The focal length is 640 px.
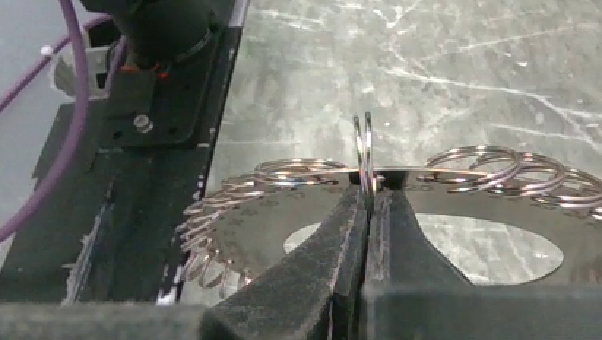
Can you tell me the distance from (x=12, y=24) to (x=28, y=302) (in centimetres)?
28.0

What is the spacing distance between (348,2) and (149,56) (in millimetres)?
155

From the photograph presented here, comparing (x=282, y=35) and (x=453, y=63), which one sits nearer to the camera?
(x=453, y=63)

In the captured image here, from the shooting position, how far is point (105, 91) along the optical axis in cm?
49.2

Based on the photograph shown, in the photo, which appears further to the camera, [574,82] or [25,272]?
[25,272]

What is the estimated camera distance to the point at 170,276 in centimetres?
39.4

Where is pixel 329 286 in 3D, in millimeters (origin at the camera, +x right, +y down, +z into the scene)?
(4, 16, 87)

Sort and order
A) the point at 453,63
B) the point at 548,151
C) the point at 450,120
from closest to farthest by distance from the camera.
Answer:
1. the point at 548,151
2. the point at 450,120
3. the point at 453,63

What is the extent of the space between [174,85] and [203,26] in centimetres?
4.9

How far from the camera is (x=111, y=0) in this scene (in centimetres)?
41.6

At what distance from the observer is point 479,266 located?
34.4 centimetres

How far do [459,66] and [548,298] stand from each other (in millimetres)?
413

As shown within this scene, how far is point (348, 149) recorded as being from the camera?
413 mm

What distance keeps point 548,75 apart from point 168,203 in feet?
0.86

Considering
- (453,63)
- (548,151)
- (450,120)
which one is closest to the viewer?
(548,151)

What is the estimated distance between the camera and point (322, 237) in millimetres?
109

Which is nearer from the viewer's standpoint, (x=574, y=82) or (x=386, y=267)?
(x=386, y=267)

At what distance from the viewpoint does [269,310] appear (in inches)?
3.12

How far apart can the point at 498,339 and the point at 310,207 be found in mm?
135

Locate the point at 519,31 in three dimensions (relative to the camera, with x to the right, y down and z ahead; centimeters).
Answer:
(15.6, -9.9, 43.0)

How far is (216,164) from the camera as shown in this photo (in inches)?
17.18

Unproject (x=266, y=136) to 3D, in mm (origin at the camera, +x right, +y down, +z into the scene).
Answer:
(-22, -23, 438)

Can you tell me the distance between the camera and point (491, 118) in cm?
39.5
